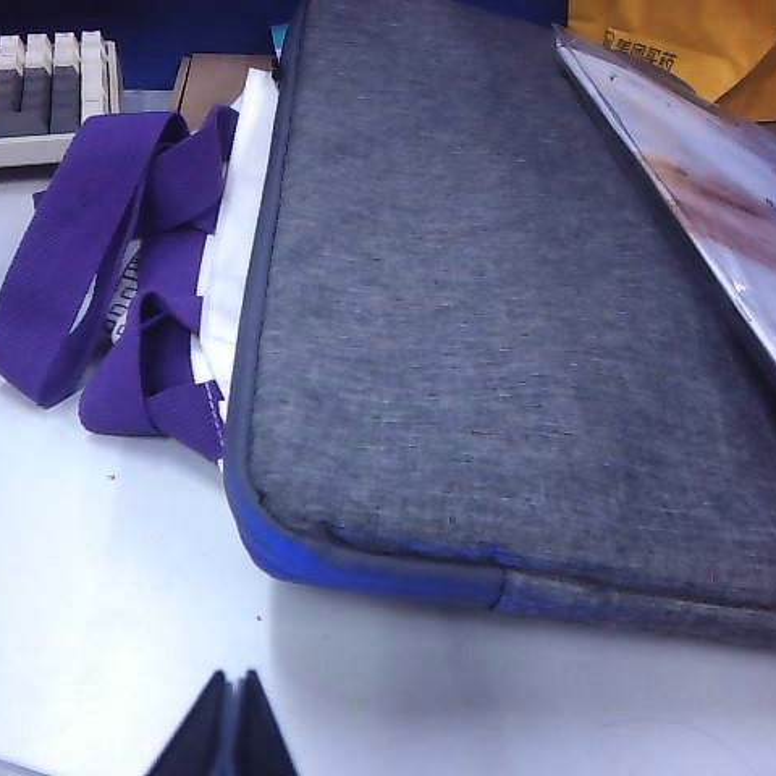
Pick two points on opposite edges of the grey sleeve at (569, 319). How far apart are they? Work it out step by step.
Real size ~ 17.1 cm
Opposite edges: (251, 276), (759, 346)
Apparent size = sqrt((759 - 251)**2 + (346 - 276)**2) = 513 px
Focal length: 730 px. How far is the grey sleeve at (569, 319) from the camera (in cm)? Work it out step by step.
Depth = focal length * real size / apparent size = 730 * 17.1 / 513 = 24.3 cm
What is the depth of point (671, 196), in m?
0.30
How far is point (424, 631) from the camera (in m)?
0.23
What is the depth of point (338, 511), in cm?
19.5
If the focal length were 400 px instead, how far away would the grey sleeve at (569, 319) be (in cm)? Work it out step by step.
Depth = focal length * real size / apparent size = 400 * 17.1 / 513 = 13.3 cm
